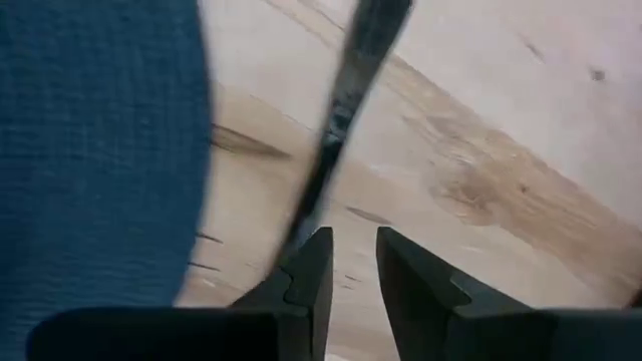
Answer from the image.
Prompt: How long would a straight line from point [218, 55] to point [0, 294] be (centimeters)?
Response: 12.1 centimeters.

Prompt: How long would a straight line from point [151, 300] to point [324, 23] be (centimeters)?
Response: 13.2 centimeters.

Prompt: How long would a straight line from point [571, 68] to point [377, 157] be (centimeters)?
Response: 10.3 centimeters.

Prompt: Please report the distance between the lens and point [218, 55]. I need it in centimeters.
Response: 12.0 centimeters.

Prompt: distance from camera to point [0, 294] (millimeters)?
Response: 122 millimeters.

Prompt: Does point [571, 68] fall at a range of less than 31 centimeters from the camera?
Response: Yes.

